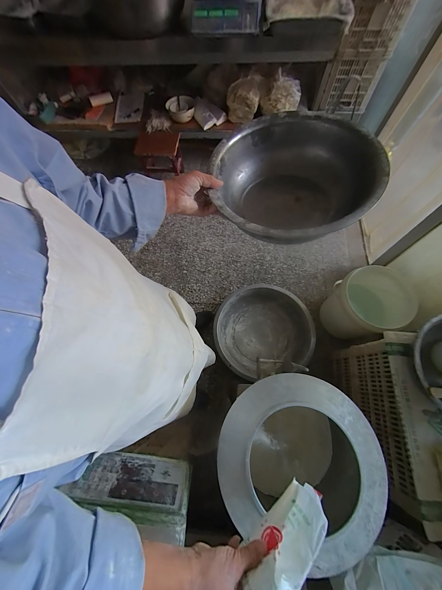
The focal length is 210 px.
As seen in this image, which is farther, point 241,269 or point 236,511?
point 241,269

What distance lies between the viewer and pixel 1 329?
0.425ft

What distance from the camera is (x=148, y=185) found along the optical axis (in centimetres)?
38.0

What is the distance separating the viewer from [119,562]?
262 millimetres

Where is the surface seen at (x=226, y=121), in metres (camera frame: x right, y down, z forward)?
(0.040, -1.185, 1.466)

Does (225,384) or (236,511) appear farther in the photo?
(225,384)

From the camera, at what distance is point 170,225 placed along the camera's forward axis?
162.5 centimetres

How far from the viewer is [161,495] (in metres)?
0.514

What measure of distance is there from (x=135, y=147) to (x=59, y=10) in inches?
28.68

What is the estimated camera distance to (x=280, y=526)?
34.8 cm

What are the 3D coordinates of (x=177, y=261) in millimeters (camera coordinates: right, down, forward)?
(-305, -235, 1520)

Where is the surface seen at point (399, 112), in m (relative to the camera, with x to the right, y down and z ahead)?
(1.264, -1.291, 1.521)

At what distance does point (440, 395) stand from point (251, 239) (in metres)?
1.243

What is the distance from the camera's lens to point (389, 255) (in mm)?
1278

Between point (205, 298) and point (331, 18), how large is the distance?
1440mm

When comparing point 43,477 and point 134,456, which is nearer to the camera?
point 43,477

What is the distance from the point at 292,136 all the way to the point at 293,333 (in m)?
0.978

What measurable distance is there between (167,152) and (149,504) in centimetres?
196.4

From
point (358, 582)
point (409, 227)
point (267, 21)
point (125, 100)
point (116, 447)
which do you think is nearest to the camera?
point (116, 447)

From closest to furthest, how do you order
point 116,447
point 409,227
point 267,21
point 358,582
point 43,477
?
point 43,477, point 116,447, point 358,582, point 267,21, point 409,227

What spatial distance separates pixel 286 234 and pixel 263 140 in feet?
0.993

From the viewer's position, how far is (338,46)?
3.529ft

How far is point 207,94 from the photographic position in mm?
1496
